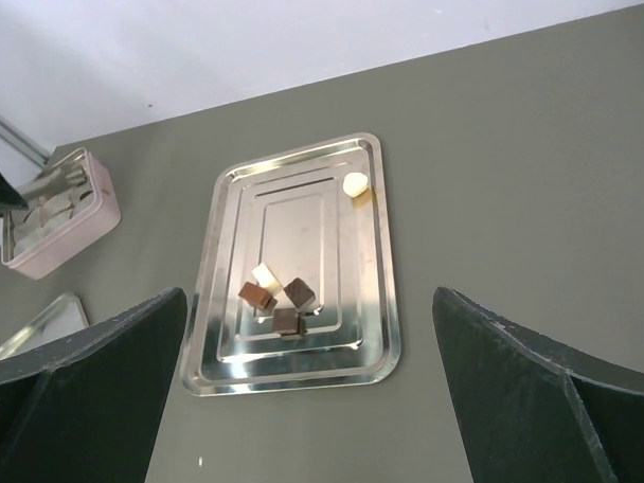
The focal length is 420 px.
The estimated depth of the spot at <263, 167> from the camera is sixty-three centimetres.
The scene depth at the spot at <15, 197> is fifty-four centimetres.
Depth comparison of the spot at <82, 30> and the spot at <538, 286>: the farther is the spot at <82, 30>.
The estimated depth of the spot at <376, 291> from the camera is forty-six centimetres.
The actual distance between the spot at <82, 30> and the spot at <339, 293> is close to sixty-one centimetres.
The spot at <356, 297> lies at roughly forty-seven centimetres from the camera.
